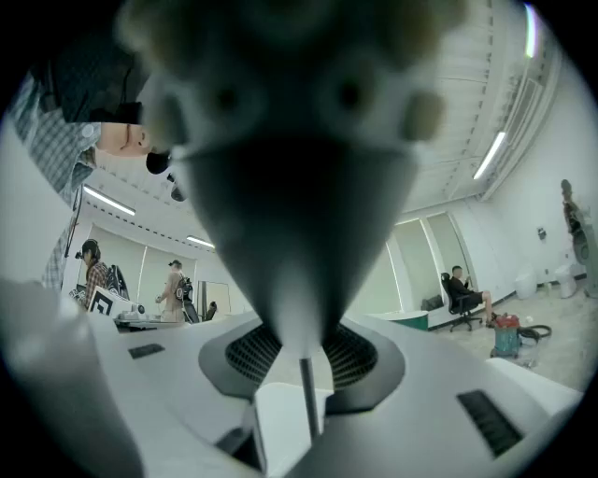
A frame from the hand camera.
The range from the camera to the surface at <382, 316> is 94.7 in.
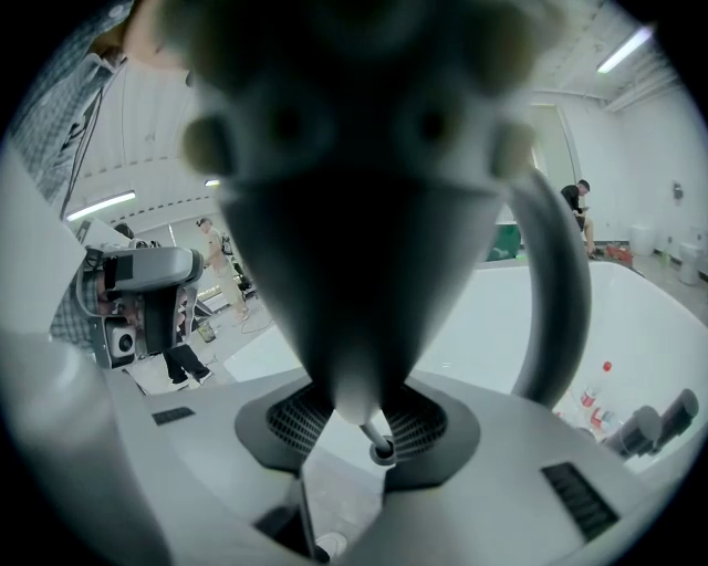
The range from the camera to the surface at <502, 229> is 76.0 in.
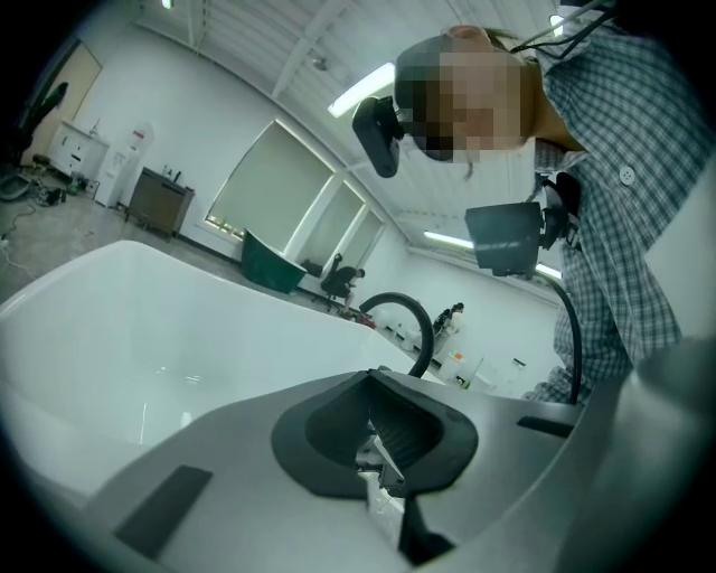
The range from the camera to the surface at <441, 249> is 179.0 in.
